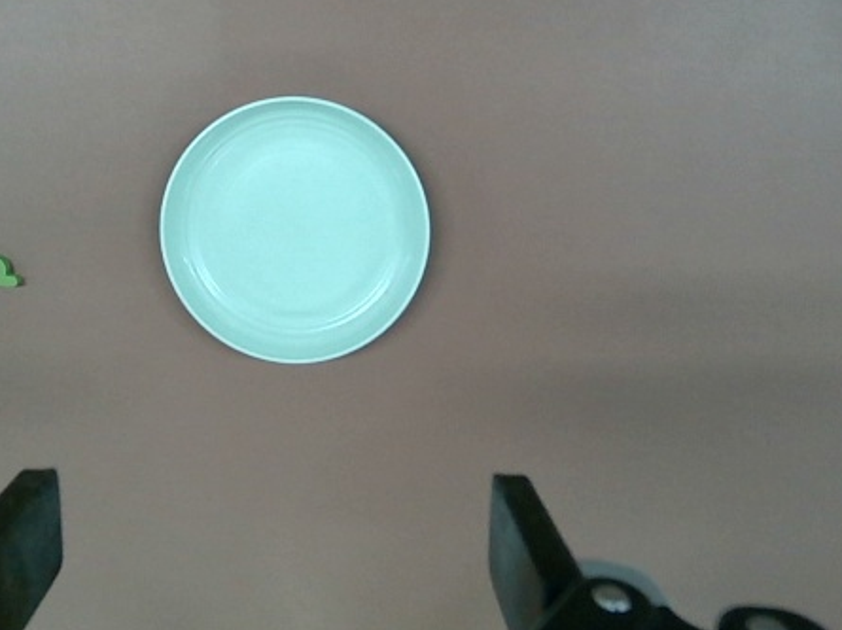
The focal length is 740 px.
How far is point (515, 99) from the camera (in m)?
0.541
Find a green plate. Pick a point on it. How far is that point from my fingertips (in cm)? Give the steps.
Where the fingertips would meet: at (282, 490), depth: about 16.4 cm
Green plate: at (294, 207), depth: about 55.3 cm
Forward = object depth - fingertip depth = 55.3 - 16.4 = 38.9 cm
Right of the fingertips: about -1.6 cm
Down from the fingertips: about -7.3 cm
Straight-line distance = sqrt(forward^2 + right^2 + down^2) = sqrt(38.9^2 + (-1.6)^2 + (-7.3)^2) = 39.6 cm
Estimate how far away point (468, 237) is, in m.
0.556
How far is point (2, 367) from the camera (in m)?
0.589
